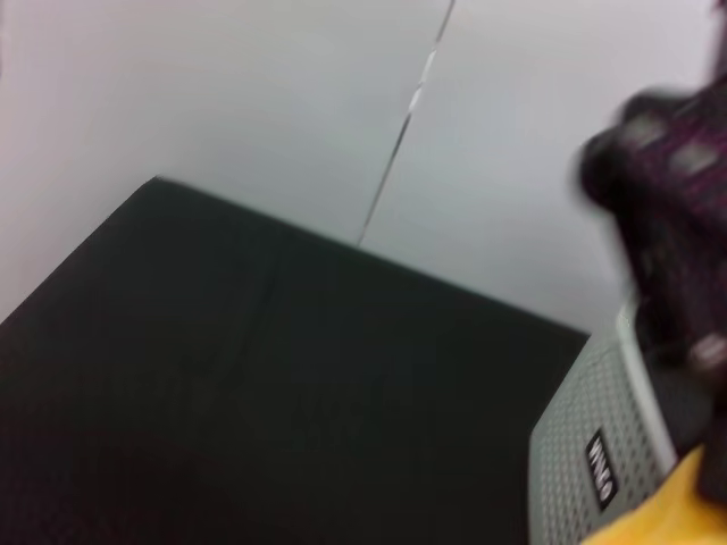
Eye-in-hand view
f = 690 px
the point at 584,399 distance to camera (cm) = 46.5
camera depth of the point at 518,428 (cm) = 57.6
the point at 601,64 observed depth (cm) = 63.7
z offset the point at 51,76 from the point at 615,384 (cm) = 26.5
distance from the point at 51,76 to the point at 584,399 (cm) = 58.2
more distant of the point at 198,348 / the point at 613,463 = point at 198,348
